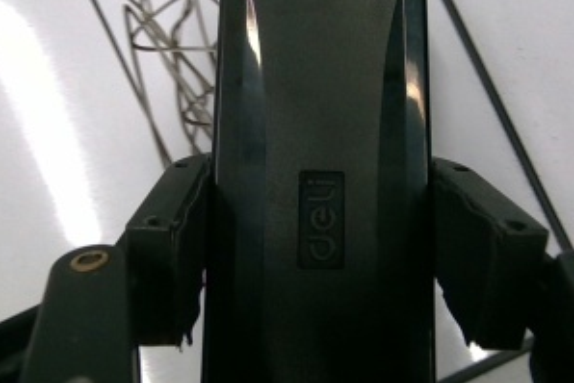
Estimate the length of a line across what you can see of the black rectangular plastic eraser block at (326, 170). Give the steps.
True span ≈ 4.1 cm
Edge pixels: (214, 170), (426, 170)
Span in the image = 426 - 214 = 212 px
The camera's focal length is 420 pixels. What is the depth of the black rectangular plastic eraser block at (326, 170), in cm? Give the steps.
Depth = focal length * true span / span in the image = 420 * 4.1 / 212 = 8.1 cm
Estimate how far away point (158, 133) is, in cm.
12.2
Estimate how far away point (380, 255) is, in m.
0.078
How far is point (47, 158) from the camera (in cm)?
11.9
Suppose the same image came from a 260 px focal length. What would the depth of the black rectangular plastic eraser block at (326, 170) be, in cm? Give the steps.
Depth = focal length * true span / span in the image = 260 * 4.1 / 212 = 5.0 cm
